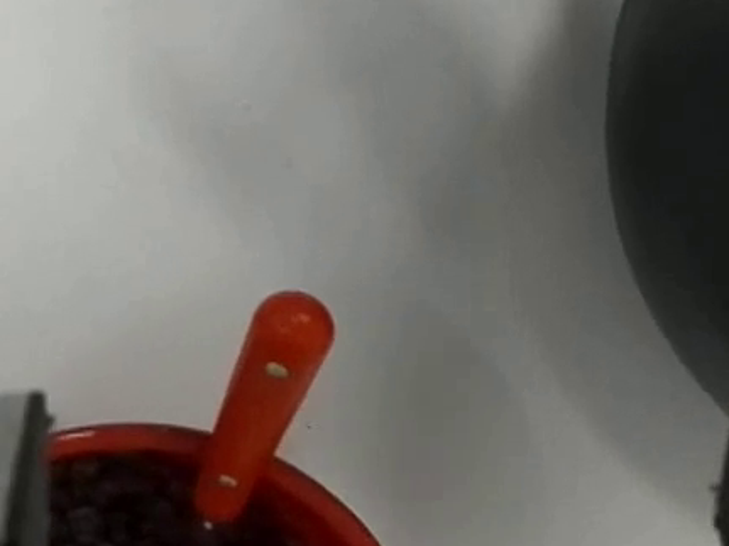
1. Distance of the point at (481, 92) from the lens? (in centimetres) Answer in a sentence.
The camera is separated from the point at (481, 92) by 36.5 centimetres.
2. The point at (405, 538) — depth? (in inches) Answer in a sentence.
Along the camera's viewing axis, the point at (405, 538) is 15.5 inches out.
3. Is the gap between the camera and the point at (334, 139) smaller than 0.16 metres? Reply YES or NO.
NO
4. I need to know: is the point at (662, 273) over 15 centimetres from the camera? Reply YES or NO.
YES
